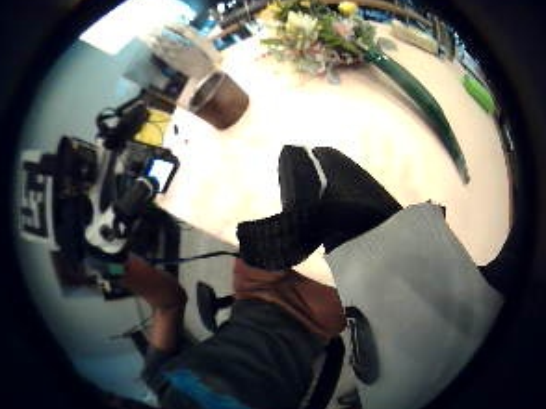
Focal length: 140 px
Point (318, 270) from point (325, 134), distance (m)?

0.229m

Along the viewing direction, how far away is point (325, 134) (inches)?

8.9in

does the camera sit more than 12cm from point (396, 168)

yes

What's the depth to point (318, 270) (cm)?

21.6cm

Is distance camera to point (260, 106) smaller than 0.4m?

yes

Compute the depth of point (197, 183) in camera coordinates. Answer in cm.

36.4cm

